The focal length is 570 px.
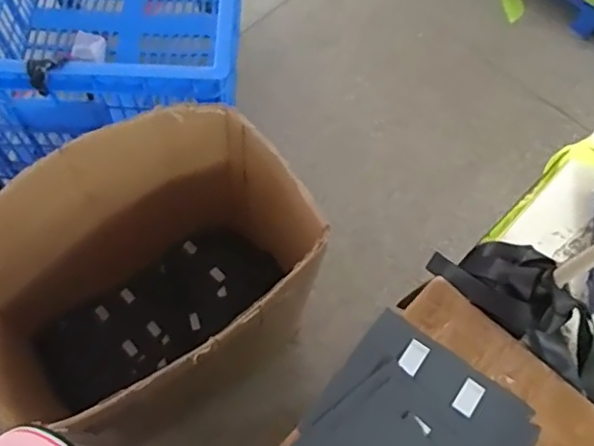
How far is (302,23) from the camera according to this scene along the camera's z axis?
77.63 inches

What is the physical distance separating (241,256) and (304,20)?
1.011m

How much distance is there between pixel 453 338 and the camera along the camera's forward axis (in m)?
0.640

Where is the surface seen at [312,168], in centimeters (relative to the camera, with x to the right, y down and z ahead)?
(4.4, -16.3, 171.0)

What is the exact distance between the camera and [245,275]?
4.337ft

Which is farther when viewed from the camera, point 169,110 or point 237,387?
point 237,387

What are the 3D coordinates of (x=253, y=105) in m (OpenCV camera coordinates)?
(-0.136, -0.366, 1.785)

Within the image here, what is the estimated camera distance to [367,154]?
1.811 m

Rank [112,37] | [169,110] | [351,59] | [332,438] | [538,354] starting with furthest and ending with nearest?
1. [351,59]
2. [112,37]
3. [169,110]
4. [538,354]
5. [332,438]

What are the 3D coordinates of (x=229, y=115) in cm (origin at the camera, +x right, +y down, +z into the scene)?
(-11.6, -18.4, 97.8)

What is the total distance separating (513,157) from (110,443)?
57.07 inches

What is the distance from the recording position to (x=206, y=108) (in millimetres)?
976

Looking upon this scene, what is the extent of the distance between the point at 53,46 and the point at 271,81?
68.6 centimetres

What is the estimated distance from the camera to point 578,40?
6.870ft

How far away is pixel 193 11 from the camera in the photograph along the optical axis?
5.944 ft

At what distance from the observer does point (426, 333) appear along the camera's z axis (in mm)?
645

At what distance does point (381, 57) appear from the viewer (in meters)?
2.005

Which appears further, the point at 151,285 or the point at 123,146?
the point at 151,285

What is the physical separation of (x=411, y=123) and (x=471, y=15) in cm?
51.8

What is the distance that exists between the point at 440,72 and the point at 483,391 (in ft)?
5.323

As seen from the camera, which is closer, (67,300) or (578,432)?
(578,432)

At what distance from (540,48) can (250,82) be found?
105.3cm

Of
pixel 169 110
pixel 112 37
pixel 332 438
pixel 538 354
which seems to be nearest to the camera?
pixel 332 438
